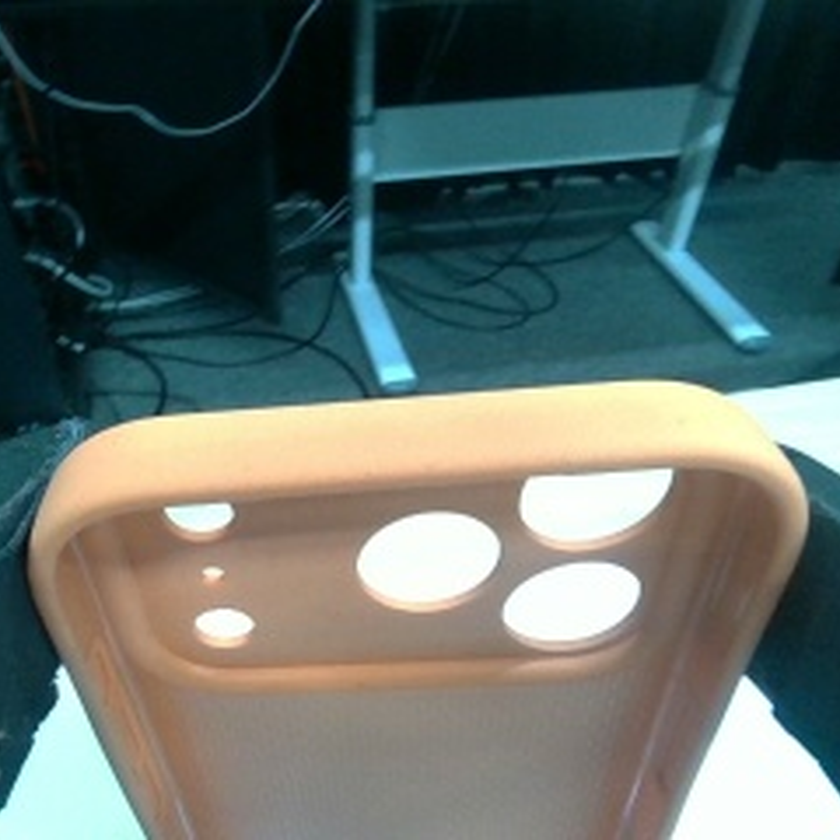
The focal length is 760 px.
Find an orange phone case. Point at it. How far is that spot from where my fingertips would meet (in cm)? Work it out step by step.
Where the fingertips would meet: at (386, 470), depth ≈ 11.4 cm
Orange phone case: at (341, 691), depth ≈ 9.2 cm
Forward = object depth - fingertip depth = 9.2 - 11.4 = -2.2 cm
Right of the fingertips ≈ -0.7 cm
Down from the fingertips ≈ 2.5 cm
Straight-line distance = sqrt(forward^2 + right^2 + down^2) = sqrt((-2.2)^2 + (-0.7)^2 + 2.5^2) = 3.4 cm
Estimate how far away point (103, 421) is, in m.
1.440
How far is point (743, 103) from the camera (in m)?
1.985
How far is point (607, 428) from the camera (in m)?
0.067
